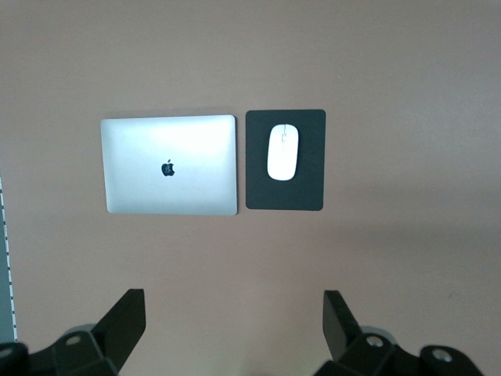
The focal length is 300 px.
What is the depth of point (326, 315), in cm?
14.2
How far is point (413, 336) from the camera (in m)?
0.651
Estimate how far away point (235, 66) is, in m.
0.617
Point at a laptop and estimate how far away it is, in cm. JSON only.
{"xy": [167, 164], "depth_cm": 65.8}
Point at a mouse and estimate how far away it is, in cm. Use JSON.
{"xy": [284, 135], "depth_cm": 61.2}
